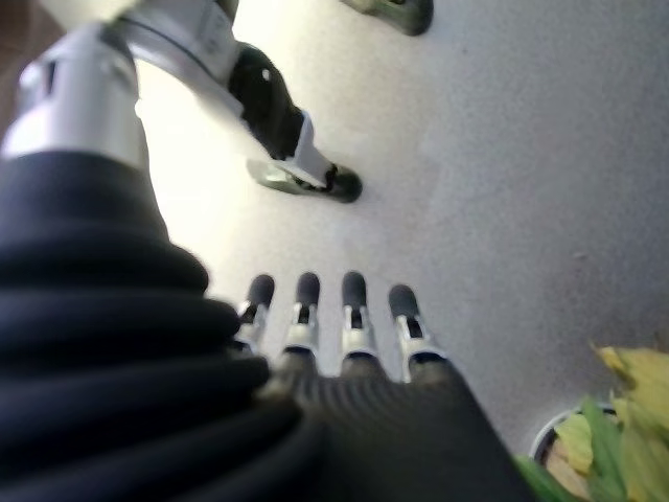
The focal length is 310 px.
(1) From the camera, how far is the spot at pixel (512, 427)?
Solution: about 51.6 cm
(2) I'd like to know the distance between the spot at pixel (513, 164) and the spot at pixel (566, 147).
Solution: about 8.2 cm
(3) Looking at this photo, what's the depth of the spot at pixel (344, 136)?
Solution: about 51.4 cm
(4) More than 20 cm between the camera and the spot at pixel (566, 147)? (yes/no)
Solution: yes
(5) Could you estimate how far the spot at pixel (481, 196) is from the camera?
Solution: about 50.3 cm
